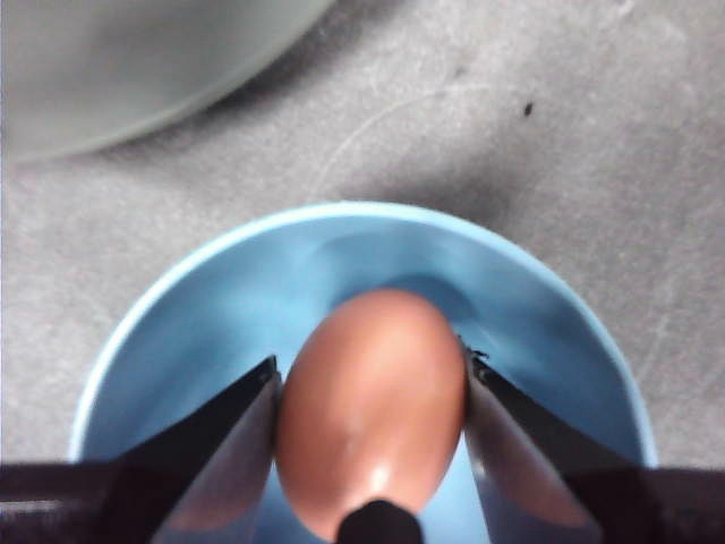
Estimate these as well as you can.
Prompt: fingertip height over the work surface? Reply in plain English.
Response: The fingertips are 2.7 cm off the work surface.

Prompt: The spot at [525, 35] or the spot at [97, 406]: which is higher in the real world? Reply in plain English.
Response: The one that's higher is the spot at [97, 406].

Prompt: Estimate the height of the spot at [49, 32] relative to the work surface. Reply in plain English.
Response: Measured up from the work surface, the spot at [49, 32] is at 7.8 cm.

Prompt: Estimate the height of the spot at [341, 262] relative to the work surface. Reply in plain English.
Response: Measured up from the work surface, the spot at [341, 262] is at 3.5 cm.

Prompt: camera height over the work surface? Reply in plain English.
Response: The lens's height over the work surface is 16.1 cm.

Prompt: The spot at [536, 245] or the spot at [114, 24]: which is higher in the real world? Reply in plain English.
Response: The one that's higher is the spot at [114, 24].

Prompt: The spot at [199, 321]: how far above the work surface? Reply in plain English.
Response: Relative to the work surface, the height of the spot at [199, 321] is 4.2 cm.

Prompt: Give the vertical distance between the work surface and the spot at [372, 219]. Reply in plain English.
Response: Measured up from the work surface, the spot at [372, 219] is at 5.5 cm.

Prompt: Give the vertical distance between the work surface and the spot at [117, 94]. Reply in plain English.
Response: Measured up from the work surface, the spot at [117, 94] is at 5.3 cm.

